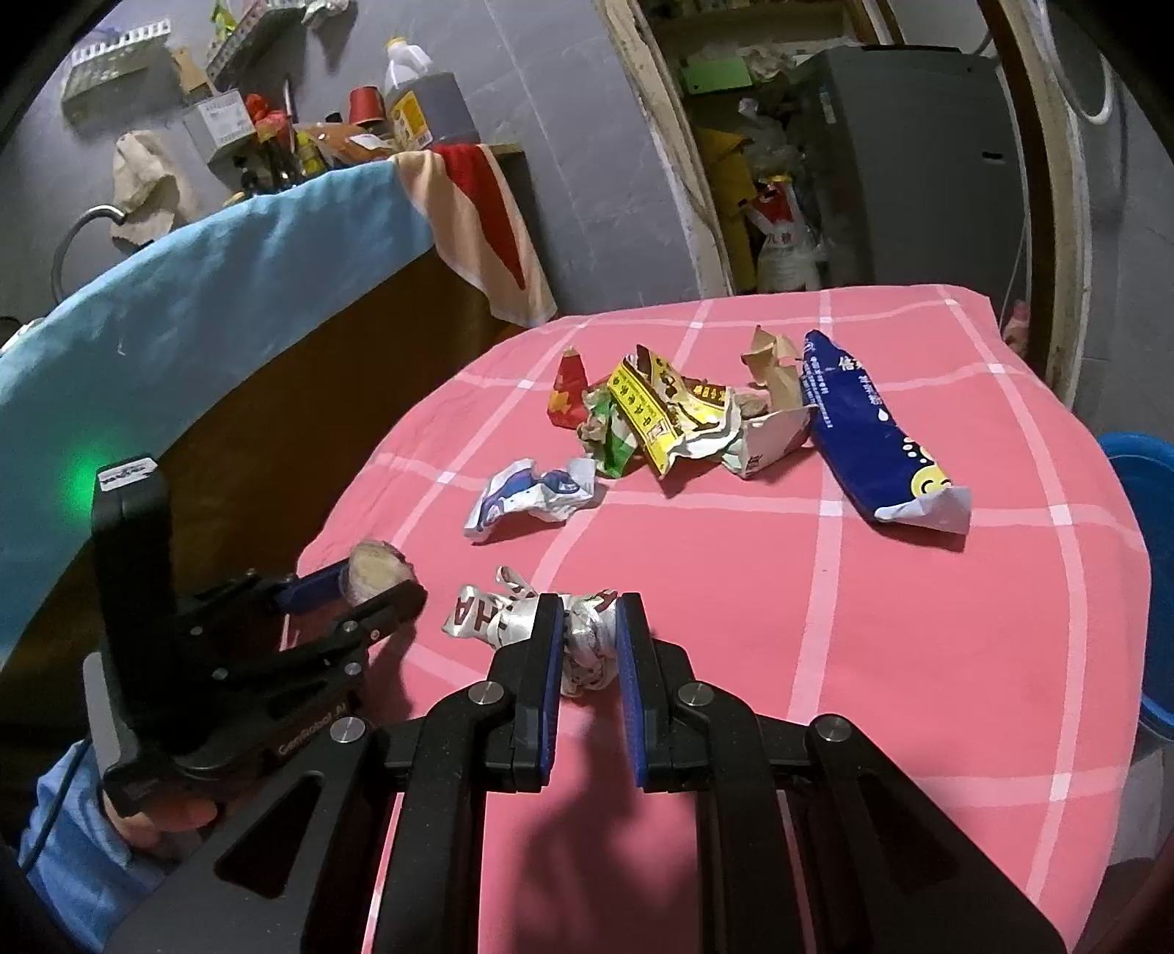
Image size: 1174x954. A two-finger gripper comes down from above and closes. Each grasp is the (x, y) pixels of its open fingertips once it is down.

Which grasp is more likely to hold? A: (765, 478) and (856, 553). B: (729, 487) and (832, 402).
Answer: B

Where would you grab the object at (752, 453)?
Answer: [[706, 481], [853, 407]]

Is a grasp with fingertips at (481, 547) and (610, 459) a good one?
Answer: No

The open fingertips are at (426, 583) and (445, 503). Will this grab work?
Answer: No

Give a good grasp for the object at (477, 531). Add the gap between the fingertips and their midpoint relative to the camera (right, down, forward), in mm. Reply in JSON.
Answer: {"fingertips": [[536, 567], [556, 452]], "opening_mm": 75, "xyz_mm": [-16, 7, 213]}

